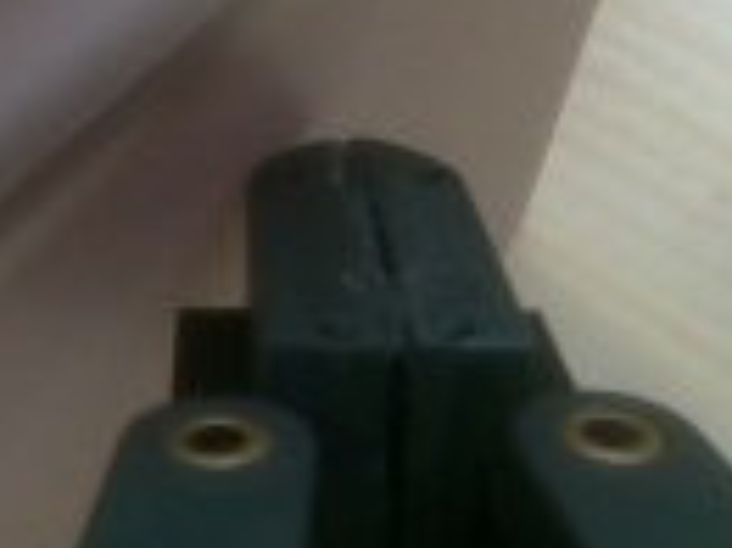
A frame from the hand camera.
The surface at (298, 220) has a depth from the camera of 9.5 cm.
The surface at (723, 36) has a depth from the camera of 24.8 cm.
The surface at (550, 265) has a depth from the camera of 21.9 cm.
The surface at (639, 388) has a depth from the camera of 20.8 cm.
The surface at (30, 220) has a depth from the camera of 8.1 cm.
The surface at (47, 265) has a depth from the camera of 8.6 cm.
